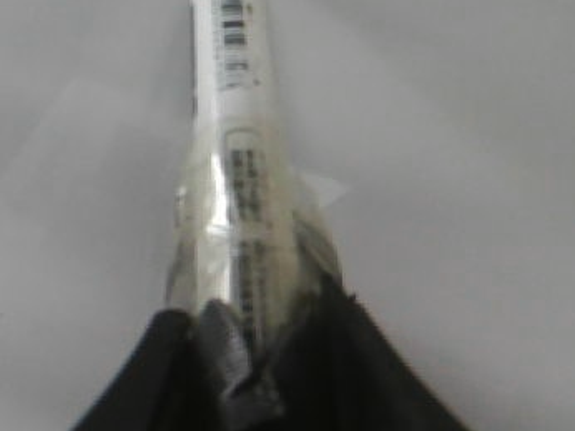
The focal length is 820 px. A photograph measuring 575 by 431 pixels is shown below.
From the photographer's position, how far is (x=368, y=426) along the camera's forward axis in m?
0.084

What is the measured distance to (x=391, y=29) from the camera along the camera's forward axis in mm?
176

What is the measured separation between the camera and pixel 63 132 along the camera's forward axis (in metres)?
0.218

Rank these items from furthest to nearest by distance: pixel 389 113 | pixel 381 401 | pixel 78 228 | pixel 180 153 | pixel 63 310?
pixel 63 310
pixel 78 228
pixel 180 153
pixel 389 113
pixel 381 401

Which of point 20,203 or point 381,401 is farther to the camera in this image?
point 20,203

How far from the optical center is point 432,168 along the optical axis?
19.3 centimetres

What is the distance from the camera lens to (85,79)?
206 mm

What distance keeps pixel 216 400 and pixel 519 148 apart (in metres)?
0.117

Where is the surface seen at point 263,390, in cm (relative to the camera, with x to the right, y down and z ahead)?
(-0.3, 1.9, 9.4)

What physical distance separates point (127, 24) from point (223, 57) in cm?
6.0

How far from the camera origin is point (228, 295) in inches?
4.35

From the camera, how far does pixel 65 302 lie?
0.256 metres

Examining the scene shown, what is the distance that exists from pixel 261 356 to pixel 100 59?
124mm

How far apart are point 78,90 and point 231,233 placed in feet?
0.359

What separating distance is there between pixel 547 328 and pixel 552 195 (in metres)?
0.038

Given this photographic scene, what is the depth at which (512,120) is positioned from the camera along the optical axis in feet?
0.593

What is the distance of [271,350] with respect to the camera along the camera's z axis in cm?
10.1

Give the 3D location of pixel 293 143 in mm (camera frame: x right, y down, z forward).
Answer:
(1, -18, 200)

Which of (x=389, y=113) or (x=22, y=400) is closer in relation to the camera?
(x=389, y=113)

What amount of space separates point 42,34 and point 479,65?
10.7 cm

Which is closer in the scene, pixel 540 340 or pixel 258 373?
pixel 258 373

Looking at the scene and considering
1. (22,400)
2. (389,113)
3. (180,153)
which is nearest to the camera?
(389,113)

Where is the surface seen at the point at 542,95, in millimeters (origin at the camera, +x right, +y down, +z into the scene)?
(54, -26, 176)
